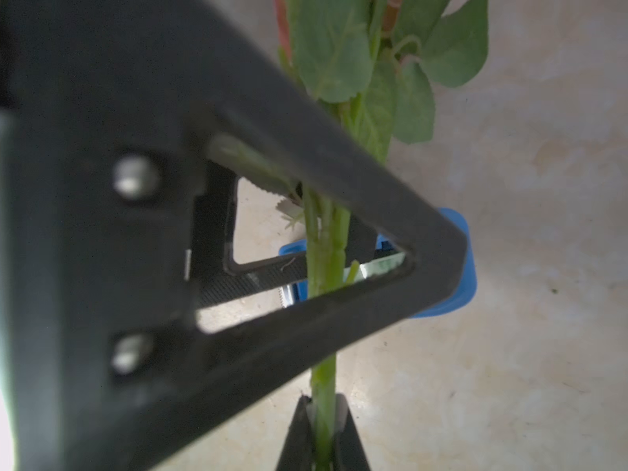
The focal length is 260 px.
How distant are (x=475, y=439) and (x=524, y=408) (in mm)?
38

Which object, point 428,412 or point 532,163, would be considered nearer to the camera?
point 532,163

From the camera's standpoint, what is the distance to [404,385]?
7.34 inches

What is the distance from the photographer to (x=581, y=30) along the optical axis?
0.497ft

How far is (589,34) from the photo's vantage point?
0.494 feet

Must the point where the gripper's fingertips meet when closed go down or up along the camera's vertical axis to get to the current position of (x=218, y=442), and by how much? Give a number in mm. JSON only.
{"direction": "down", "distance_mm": 118}

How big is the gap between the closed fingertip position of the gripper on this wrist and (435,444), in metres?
0.15

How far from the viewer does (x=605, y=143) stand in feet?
0.49

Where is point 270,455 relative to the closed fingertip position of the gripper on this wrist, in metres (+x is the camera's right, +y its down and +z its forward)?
(-0.040, 0.119, 0.125)

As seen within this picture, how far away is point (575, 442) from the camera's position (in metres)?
0.16

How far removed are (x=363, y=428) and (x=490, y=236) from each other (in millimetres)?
160

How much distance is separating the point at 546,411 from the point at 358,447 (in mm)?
179

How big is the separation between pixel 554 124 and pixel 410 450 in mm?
225

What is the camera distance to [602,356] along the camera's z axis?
0.15 m

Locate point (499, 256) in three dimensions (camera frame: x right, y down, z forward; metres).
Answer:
(0.121, 0.013, 0.167)

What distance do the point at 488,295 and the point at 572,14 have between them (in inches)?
6.39

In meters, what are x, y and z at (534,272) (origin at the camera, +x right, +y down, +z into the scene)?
(0.141, 0.022, 0.162)

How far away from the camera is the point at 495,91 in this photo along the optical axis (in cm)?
16.5

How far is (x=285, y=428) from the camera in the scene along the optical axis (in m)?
0.21

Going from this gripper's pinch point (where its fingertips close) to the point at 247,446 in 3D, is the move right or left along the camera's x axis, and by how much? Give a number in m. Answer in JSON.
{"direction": "left", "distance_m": 0.061}

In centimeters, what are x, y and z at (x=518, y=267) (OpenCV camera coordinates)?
(13.2, 1.9, 16.4)

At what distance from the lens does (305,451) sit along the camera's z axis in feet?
0.21

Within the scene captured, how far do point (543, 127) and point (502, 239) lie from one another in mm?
67
